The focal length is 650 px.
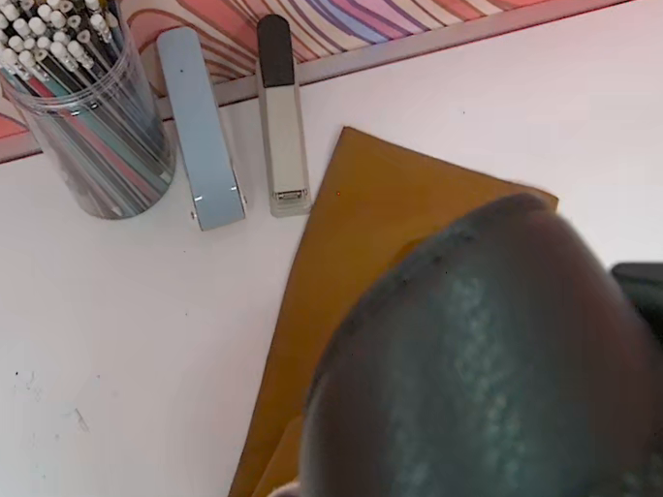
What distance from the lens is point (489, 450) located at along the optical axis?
71 millimetres

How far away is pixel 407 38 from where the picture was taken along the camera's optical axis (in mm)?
608

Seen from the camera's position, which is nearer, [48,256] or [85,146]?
[85,146]

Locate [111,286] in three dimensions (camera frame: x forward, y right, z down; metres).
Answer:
(0.489, -0.165, 0.024)

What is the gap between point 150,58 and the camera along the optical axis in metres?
0.521

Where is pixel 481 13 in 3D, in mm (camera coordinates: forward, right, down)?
(620, 146, -217)

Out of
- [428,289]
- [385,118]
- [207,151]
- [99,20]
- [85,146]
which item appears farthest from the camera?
[385,118]

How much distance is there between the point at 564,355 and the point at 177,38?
47.8cm

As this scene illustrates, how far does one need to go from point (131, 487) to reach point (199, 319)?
0.111 meters

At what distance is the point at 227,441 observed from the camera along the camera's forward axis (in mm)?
450

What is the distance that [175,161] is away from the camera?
1.726 ft

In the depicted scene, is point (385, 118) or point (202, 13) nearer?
point (202, 13)

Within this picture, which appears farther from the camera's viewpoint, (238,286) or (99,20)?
(238,286)

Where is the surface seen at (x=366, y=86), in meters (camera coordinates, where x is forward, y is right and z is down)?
(0.569, 0.031, -0.137)

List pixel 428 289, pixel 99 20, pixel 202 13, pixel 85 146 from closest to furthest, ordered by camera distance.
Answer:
pixel 428 289, pixel 99 20, pixel 85 146, pixel 202 13

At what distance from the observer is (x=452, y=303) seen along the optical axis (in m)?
0.080

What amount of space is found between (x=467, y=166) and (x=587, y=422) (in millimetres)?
484

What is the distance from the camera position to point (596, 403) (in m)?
0.073

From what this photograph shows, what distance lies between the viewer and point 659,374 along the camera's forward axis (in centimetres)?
7.8

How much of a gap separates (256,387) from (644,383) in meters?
0.406

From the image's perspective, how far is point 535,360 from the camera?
75 millimetres

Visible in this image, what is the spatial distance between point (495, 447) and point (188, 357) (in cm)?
42.0

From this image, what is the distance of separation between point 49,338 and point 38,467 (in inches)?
3.19
